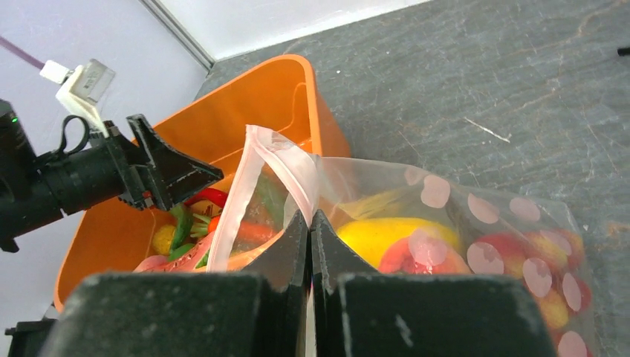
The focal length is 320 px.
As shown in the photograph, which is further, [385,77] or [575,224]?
[385,77]

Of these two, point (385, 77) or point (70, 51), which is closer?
point (385, 77)

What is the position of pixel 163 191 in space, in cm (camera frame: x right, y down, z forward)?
(-15.1, 1.2, 32.2)

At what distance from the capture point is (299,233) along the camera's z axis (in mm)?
111

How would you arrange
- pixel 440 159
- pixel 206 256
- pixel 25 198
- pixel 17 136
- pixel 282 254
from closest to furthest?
pixel 282 254 < pixel 17 136 < pixel 25 198 < pixel 206 256 < pixel 440 159

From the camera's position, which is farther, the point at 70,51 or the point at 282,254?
the point at 70,51

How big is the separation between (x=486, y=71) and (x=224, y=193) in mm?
433

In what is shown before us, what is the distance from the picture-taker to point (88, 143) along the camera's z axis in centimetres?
32.1

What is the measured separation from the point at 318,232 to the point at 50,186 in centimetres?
29.6

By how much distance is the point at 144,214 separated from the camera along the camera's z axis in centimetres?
52.7

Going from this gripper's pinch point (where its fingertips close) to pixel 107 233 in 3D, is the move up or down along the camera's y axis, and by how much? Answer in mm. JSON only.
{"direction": "down", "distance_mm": 62}

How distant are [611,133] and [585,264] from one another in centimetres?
15.0

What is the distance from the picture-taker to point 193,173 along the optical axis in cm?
35.7

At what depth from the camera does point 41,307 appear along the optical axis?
687 millimetres

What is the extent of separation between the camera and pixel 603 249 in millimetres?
286

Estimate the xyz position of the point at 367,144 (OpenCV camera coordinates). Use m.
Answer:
(0.082, -0.053, 0.486)

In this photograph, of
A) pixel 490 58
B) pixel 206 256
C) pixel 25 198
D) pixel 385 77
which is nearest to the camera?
pixel 25 198

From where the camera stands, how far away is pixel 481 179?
37.3 cm

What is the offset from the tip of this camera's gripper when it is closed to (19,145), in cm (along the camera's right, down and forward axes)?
(-23.8, -4.5, 11.0)

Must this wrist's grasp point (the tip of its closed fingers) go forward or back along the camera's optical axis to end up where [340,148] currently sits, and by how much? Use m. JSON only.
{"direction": "forward", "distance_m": 0.250}

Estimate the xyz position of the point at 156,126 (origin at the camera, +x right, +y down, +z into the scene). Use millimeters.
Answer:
(-241, -82, 490)

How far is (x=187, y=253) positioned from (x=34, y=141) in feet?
1.71

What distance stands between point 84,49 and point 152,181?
24.76 inches

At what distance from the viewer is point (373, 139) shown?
0.49 meters

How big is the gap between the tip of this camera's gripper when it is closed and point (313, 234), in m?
0.04

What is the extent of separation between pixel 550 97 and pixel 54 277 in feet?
3.17

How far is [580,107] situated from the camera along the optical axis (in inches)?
14.17
